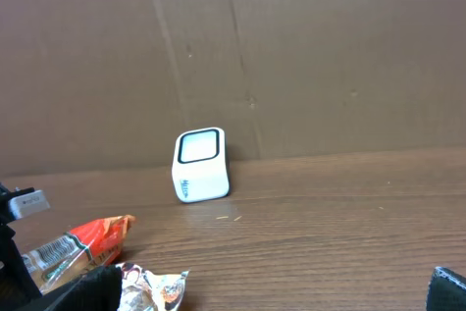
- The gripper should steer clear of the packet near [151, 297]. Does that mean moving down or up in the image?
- up
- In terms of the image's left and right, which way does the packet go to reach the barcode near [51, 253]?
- left
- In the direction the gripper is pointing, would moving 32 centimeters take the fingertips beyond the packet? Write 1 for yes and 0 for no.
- 1
